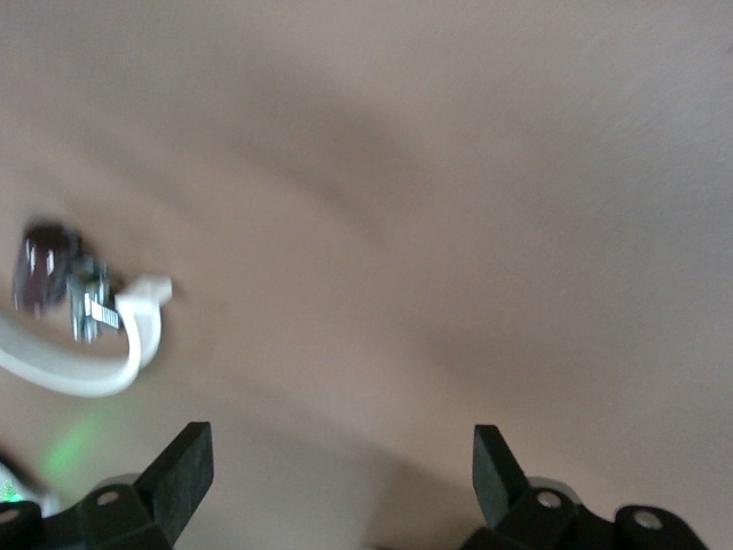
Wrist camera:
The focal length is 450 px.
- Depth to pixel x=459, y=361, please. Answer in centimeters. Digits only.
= 27.2
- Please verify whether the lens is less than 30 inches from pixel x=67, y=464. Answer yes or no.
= yes
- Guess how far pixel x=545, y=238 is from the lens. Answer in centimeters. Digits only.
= 21.6
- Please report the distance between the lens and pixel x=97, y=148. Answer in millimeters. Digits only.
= 235
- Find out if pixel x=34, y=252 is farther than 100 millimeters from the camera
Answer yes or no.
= yes
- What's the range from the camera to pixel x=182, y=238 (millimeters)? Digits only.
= 259
